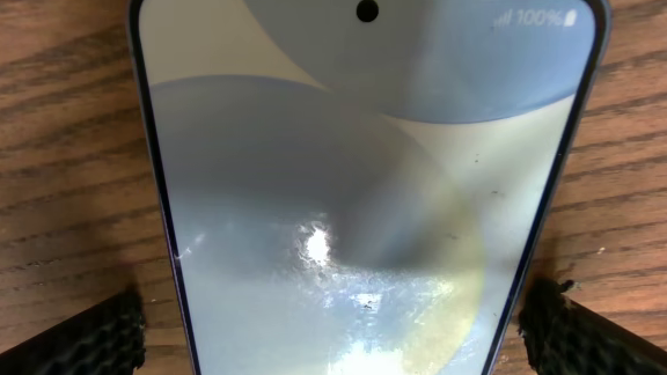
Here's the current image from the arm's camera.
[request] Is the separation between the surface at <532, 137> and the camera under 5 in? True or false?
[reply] True.
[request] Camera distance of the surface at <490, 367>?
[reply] Approximately 3.8 in.
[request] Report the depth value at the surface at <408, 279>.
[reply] Approximately 3.2 in.
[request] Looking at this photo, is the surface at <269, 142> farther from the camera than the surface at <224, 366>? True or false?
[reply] False.
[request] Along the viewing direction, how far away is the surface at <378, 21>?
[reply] Approximately 2.3 in.
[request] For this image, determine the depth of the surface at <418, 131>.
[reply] Approximately 2.6 in.
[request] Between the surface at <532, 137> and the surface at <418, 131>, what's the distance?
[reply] Approximately 0.8 in.
